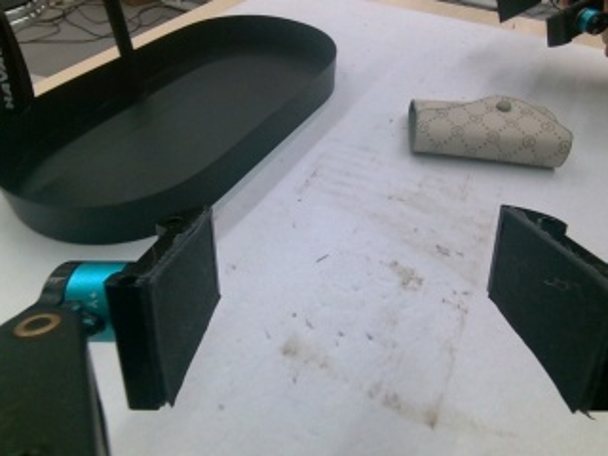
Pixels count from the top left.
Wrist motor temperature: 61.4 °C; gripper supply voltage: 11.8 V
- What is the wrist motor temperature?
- The wrist motor temperature is 61.4 °C.
- What's the z-distance of the surface at (x=287, y=369) from the camera? Measure in metres. Roughly is fine.
- 0.19 m
- From this vantage point, how far off is the tray at (x=162, y=124)? Measure in metres. Roughly is fine.
- 0.33 m
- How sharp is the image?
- The image is somewhat soft and grainy, but the main objects are clear.
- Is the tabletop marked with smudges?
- Yes, it has smudges.
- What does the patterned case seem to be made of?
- Leather or faux leather
- Given 0.07 m, is the surface at (x=234, y=398) nearer the camera than that?
- no
